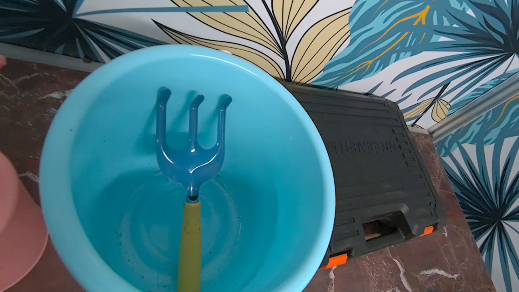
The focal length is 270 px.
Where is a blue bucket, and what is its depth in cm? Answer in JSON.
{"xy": [273, 173], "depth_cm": 32.1}
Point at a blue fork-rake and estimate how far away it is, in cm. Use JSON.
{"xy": [191, 165], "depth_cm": 27.8}
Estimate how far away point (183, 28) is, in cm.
38.2
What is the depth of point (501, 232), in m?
0.68
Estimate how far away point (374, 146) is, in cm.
49.7
